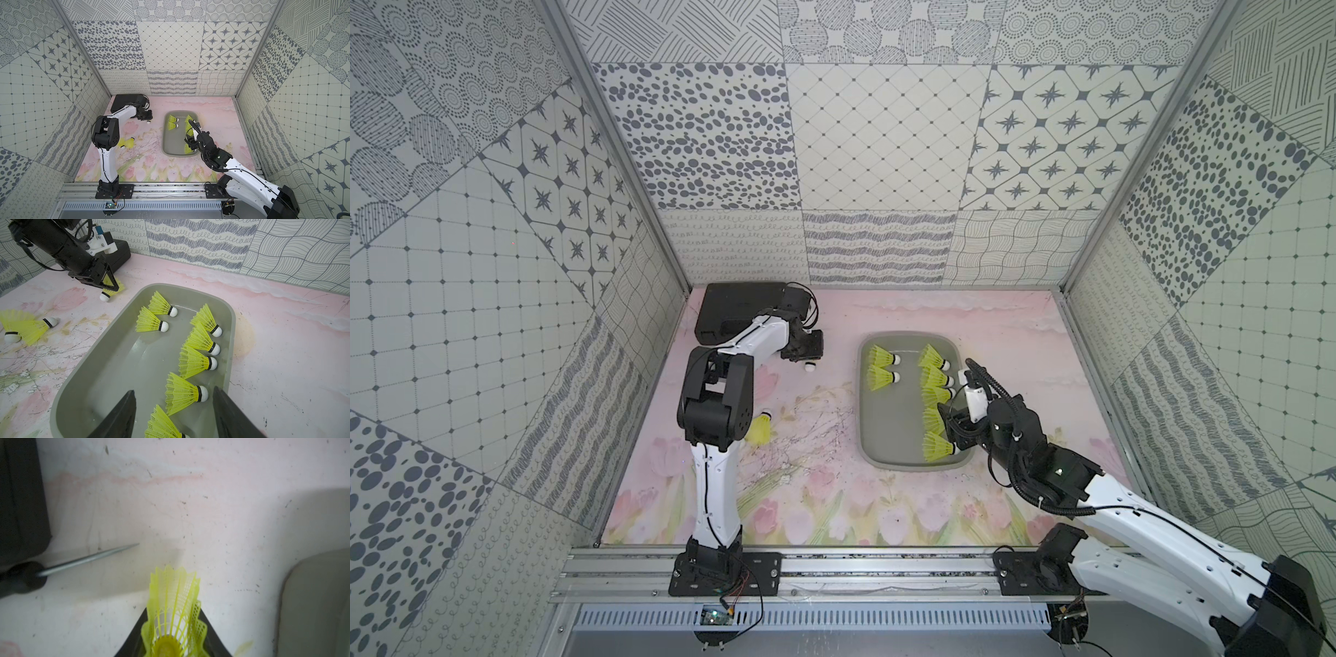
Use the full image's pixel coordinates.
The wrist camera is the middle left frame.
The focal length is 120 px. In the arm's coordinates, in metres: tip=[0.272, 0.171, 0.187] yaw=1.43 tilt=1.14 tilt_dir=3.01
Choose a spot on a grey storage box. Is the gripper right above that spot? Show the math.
Grey storage box: at (79, 370)
Where the gripper would land: (175, 416)
Gap right in the image ~ -0.174 m
Gap up in the image ~ 0.058 m
Image right, in the arm's axes = (cos(yaw), sin(yaw)) = (cos(1.43), sin(1.43)) = (0.140, 0.990)
Image up, in the arm's axes = (-sin(yaw), cos(yaw)) = (-0.990, 0.140)
Move = gap right * image right + gap up * image up = -0.174 * (0.140, 0.990) + 0.058 * (-0.990, 0.140) = (-0.082, -0.164) m
New position = tip + move = (0.272, 0.171) + (-0.082, -0.164) = (0.190, 0.007) m
Length of the move = sqrt((-0.082)**2 + (-0.164)**2) = 0.183 m
Lined up (within 0.02 m)? 0.183 >= 0.02, so no
